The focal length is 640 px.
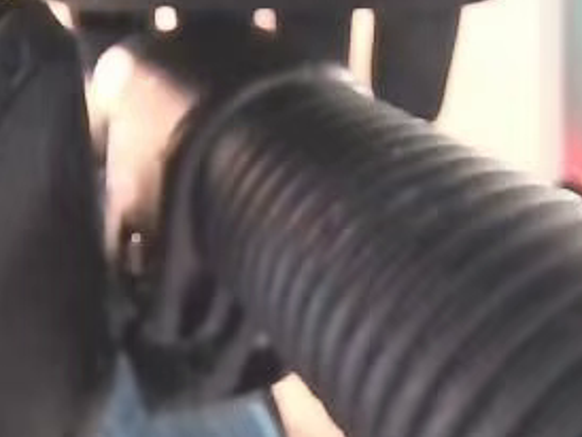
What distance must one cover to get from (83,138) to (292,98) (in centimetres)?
2.5

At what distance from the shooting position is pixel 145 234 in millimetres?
79

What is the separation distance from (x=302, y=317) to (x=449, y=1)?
0.137ft

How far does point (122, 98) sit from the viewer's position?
0.288 feet

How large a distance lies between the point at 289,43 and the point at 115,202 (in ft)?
0.103

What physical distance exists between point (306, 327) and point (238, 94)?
3.1 cm

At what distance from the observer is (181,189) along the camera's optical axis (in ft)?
0.245

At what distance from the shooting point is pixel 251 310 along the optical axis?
0.070m

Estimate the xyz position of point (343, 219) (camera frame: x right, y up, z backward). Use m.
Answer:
(0.005, 0.000, -0.063)

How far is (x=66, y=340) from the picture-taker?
0.078 m

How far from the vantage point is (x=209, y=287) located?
80mm

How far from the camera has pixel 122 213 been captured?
0.275 feet

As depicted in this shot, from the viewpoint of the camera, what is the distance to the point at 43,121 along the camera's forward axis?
0.218 feet

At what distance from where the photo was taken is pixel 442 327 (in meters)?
0.051

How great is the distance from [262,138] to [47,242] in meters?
0.027

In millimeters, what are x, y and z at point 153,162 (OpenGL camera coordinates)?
(-17, 7, -78)

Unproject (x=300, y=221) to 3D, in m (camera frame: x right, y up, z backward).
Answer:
(0.001, 0.000, -0.065)
